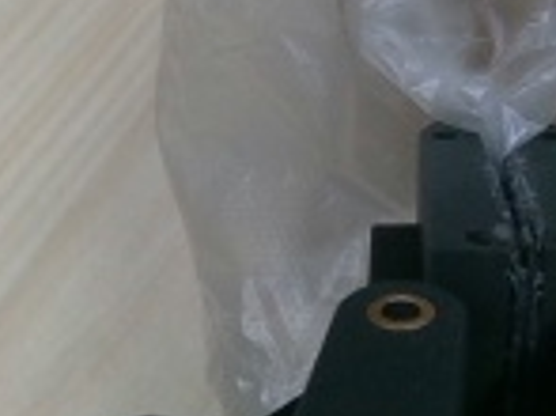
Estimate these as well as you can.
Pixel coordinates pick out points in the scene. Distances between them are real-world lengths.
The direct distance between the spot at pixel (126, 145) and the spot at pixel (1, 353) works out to 60 mm.
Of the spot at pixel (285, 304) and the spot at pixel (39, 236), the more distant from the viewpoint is the spot at pixel (39, 236).
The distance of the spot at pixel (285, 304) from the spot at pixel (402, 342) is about 123 mm.
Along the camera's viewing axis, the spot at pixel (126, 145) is 233 mm out.
